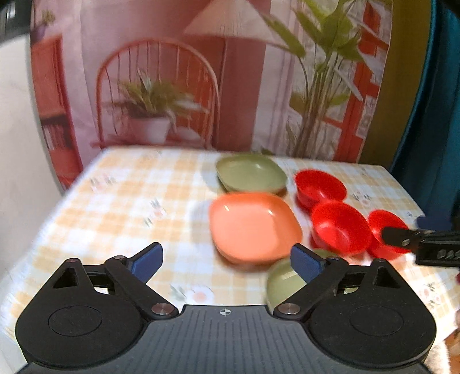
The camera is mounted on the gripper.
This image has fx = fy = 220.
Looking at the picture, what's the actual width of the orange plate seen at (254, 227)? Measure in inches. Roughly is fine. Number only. 6
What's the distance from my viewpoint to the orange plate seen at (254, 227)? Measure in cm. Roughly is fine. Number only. 38
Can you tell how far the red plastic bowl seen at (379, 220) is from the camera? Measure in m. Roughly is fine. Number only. 0.36
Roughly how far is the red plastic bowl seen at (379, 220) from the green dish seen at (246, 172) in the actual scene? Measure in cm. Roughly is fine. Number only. 33
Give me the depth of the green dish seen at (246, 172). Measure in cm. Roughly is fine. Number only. 51
